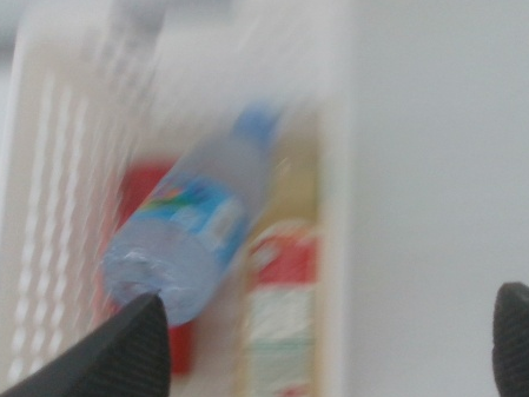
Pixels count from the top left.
Query: Sideways, where's the bottle at column 177, row 242 compared to the fingertips, in inches? Roughly is fine. Tell me briefly.
Result: Approximately 3 inches left.
Query: Find the distance between the bottle at column 177, row 242 and the camera. Give it in inches. Roughly is fine. Tell me briefly.
Result: Approximately 11 inches.
